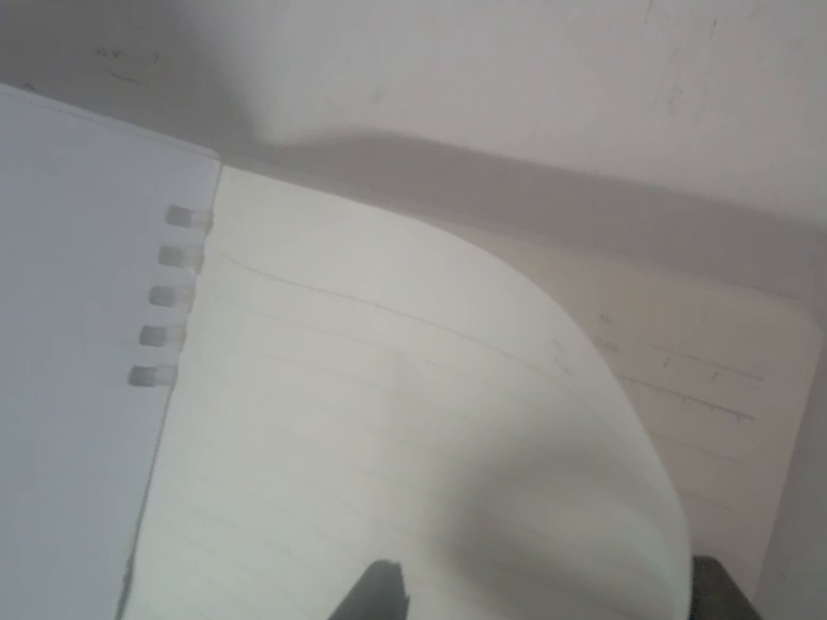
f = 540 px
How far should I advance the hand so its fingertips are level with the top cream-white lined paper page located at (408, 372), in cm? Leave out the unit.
3.1
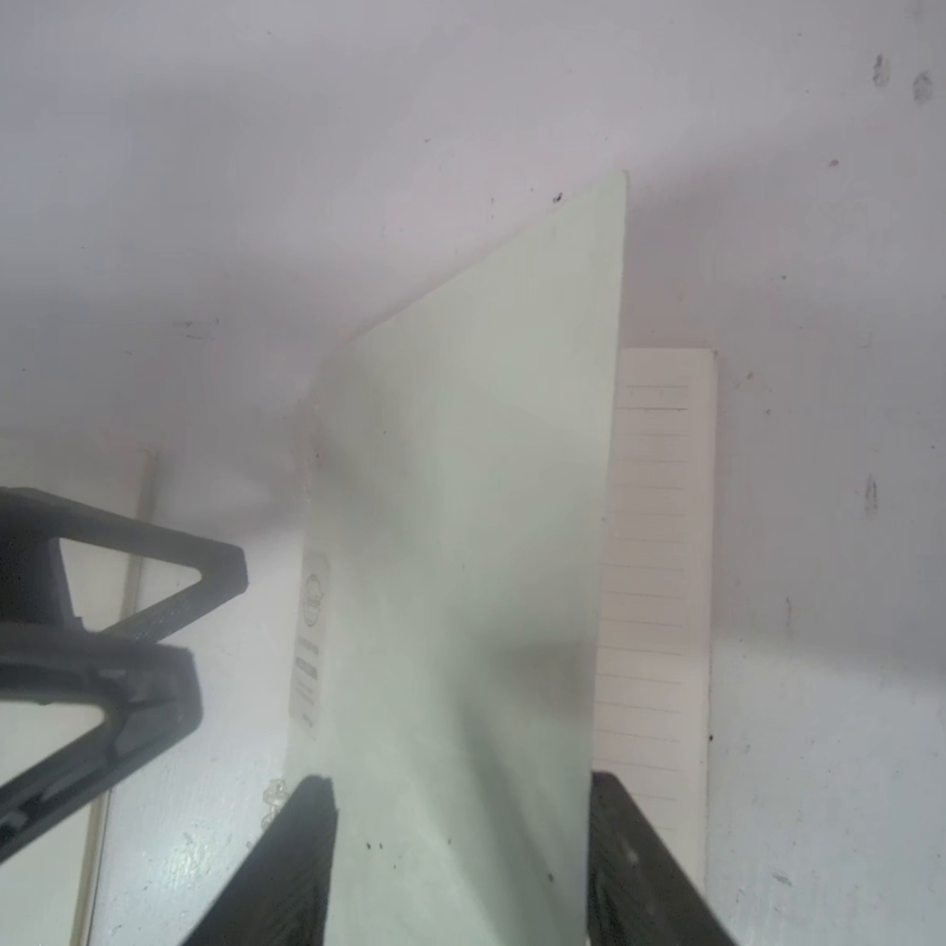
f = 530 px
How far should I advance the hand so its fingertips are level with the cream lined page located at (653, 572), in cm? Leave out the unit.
7.5
